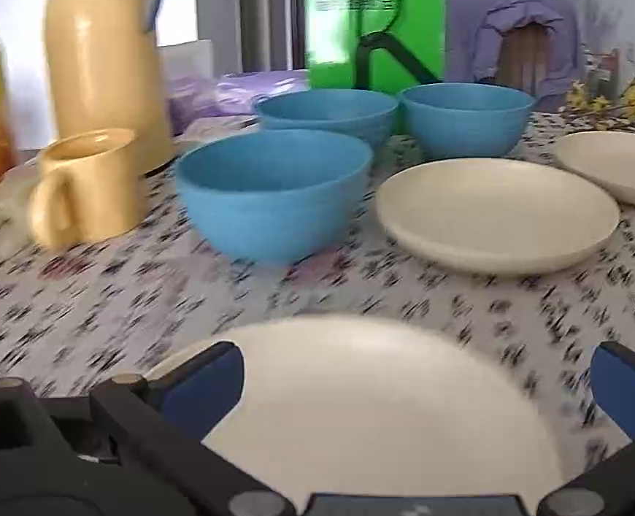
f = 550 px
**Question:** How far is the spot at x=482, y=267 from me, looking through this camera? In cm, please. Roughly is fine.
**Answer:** 35 cm

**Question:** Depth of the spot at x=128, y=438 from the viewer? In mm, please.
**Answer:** 80 mm

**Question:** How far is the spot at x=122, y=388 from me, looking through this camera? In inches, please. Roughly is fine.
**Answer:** 4 in

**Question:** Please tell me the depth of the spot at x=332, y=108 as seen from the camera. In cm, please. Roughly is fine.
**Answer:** 61 cm

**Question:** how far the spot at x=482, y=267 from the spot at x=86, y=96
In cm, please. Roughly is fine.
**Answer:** 44 cm

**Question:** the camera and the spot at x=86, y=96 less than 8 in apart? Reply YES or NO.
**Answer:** NO

